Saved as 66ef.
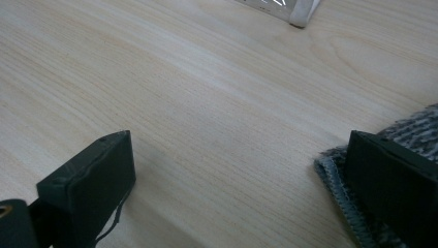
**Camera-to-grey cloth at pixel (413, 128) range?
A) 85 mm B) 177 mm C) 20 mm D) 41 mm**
A)

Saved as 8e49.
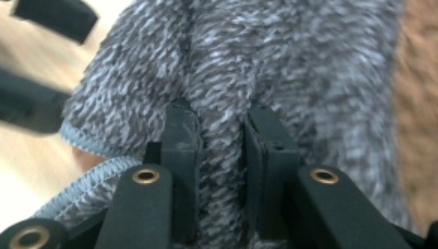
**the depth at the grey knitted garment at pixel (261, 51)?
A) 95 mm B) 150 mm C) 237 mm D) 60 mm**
A)

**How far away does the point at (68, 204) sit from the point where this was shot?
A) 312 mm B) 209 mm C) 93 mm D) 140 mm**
C)

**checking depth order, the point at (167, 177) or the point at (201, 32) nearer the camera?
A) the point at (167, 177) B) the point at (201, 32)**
A)

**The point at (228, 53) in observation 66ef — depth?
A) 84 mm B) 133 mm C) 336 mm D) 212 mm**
B)

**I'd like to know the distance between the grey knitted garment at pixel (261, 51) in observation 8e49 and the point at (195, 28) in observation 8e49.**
20 mm

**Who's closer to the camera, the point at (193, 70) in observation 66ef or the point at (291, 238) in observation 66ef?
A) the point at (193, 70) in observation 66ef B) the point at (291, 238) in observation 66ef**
B)

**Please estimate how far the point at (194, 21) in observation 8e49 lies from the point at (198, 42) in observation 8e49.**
7 mm

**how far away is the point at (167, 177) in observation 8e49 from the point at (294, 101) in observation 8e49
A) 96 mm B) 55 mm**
B)

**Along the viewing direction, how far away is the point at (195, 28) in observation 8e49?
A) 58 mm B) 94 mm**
B)

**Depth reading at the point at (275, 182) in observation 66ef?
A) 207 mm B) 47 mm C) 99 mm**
C)

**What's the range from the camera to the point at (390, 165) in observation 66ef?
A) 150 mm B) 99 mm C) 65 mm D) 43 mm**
C)

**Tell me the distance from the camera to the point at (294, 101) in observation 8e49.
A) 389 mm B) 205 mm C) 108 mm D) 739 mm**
C)

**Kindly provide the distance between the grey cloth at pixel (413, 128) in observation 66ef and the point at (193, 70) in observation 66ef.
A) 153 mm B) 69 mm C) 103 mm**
C)

